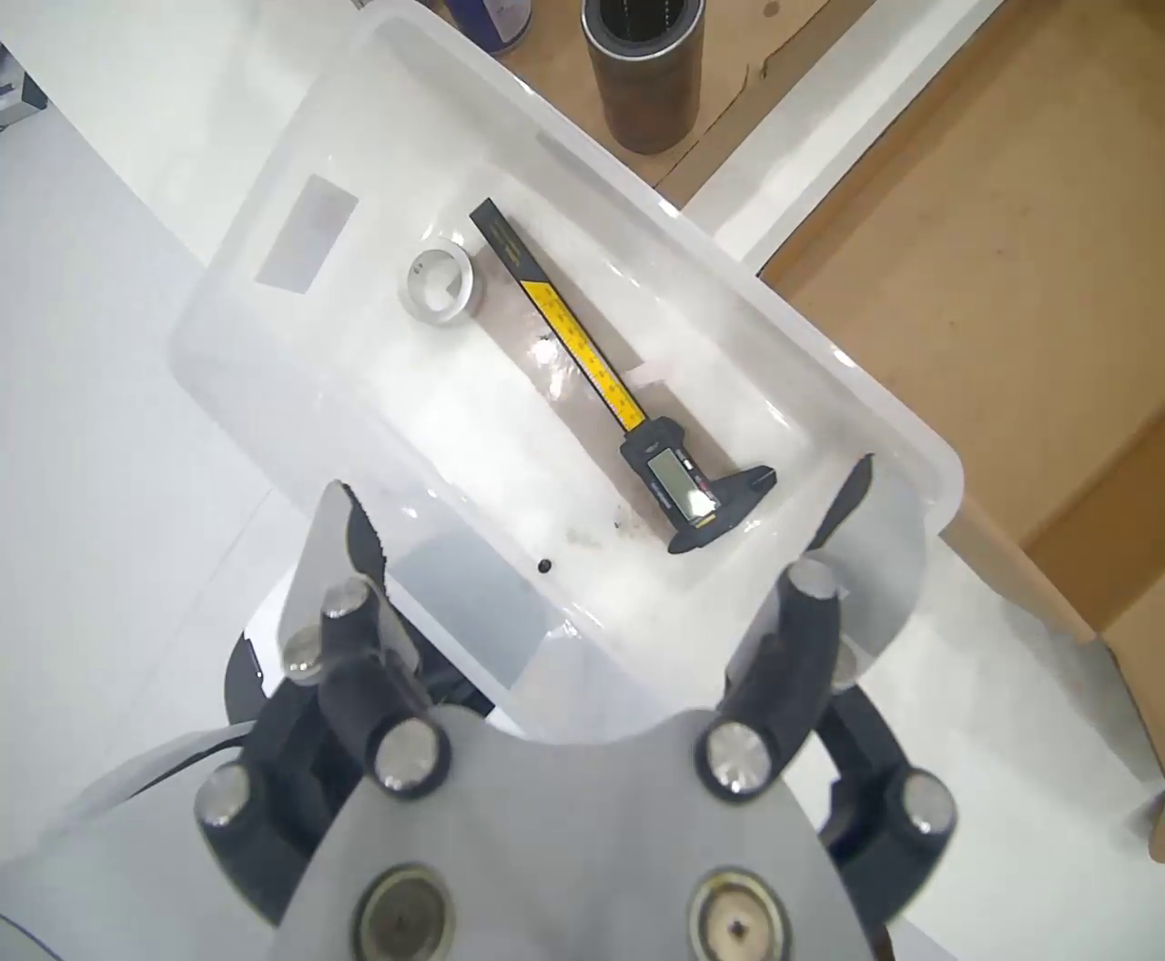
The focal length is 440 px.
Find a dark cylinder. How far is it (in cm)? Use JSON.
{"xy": [644, 45], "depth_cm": 16.4}
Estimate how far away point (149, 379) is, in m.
1.22
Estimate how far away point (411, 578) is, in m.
0.21
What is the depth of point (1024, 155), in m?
0.20
